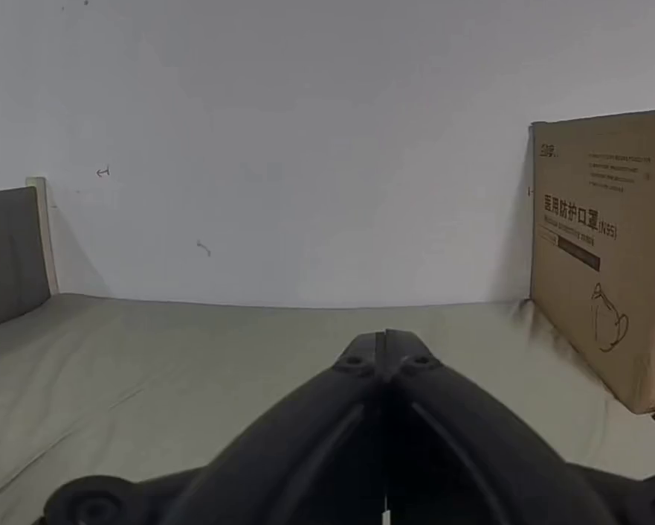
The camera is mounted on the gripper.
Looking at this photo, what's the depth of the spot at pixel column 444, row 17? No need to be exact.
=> The camera is 0.95 metres from the spot at pixel column 444, row 17.
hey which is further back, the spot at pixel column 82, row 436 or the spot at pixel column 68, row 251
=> The spot at pixel column 68, row 251 is more distant.
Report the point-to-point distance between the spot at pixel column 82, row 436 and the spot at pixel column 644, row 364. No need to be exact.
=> Just about 0.90 metres.
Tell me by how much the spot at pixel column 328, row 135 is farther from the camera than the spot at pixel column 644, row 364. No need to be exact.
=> 0.53 metres farther.
